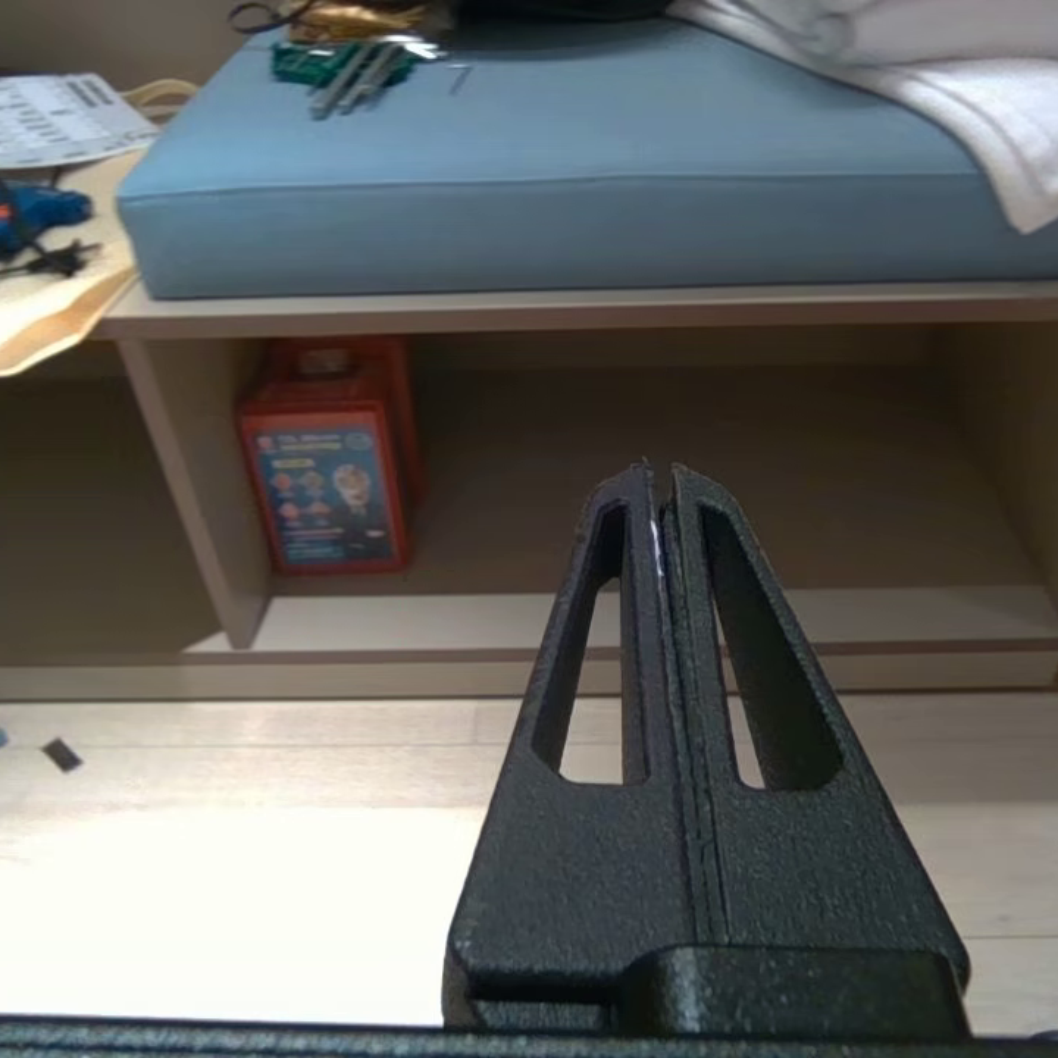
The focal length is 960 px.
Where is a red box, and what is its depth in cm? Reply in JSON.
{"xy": [313, 420], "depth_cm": 87.0}
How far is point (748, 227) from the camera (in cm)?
66.7
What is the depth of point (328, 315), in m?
0.683
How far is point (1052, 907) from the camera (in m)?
0.778
